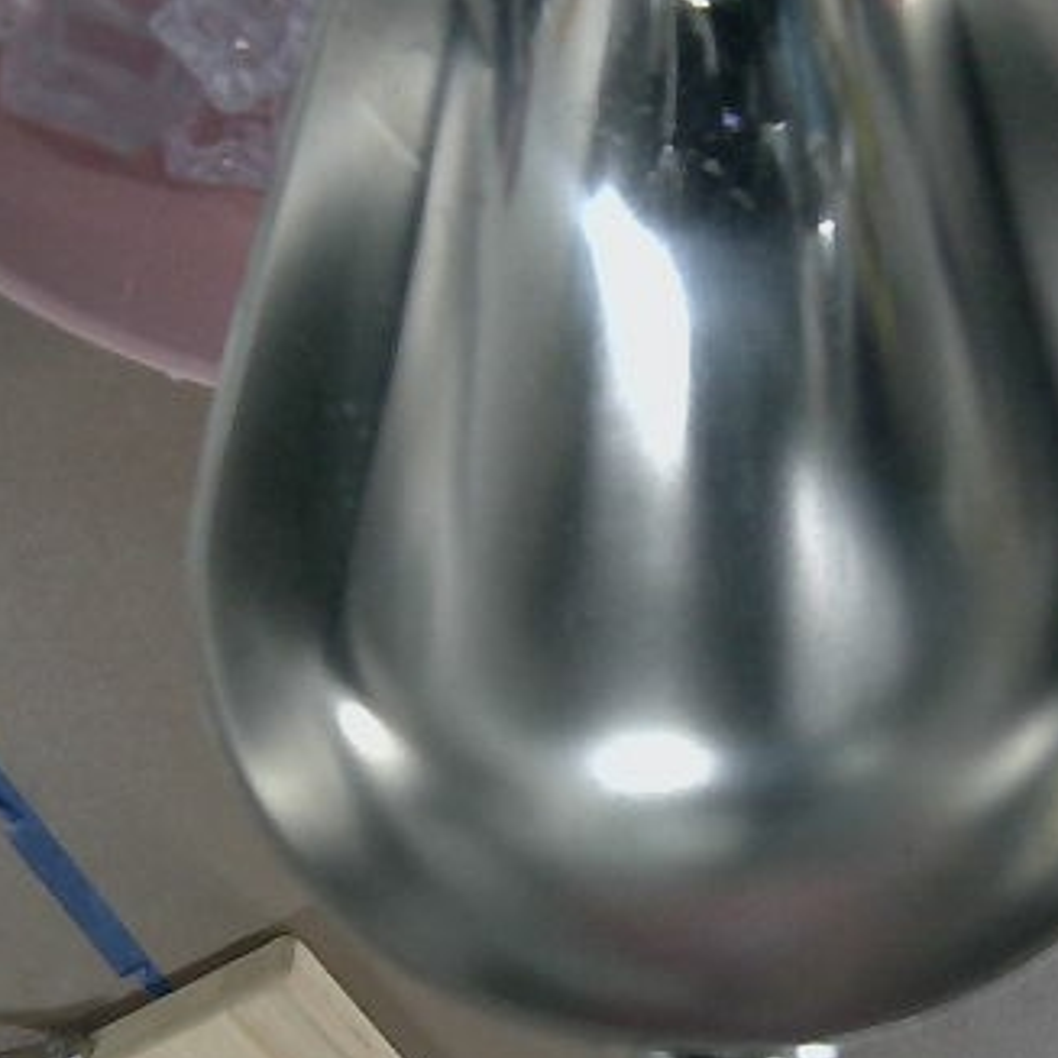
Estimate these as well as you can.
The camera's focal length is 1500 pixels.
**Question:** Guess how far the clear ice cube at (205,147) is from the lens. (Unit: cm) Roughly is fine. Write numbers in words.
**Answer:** Twenty-four centimetres

